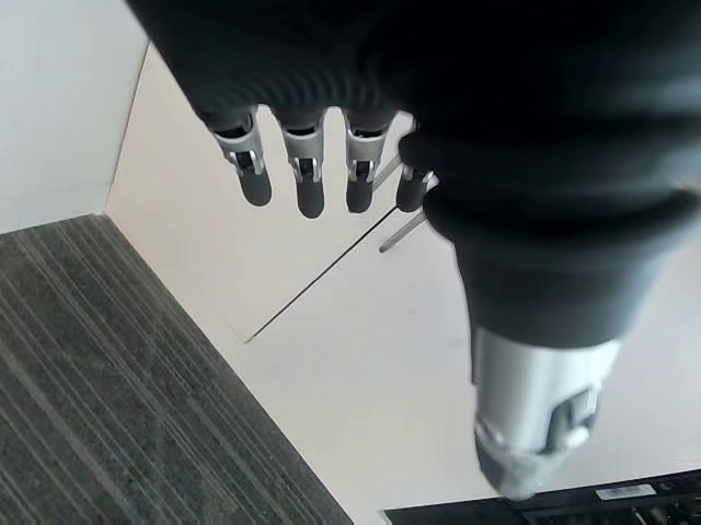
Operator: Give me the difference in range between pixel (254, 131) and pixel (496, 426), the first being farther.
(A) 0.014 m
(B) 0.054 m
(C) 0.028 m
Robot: B
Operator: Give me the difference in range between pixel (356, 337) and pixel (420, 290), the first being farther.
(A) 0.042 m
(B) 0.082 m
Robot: B
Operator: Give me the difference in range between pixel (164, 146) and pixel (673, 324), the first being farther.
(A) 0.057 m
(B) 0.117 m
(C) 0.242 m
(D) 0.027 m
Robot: C
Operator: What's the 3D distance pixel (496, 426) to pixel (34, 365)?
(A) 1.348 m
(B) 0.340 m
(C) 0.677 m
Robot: C
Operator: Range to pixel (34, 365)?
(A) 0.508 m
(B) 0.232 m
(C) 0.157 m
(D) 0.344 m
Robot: A
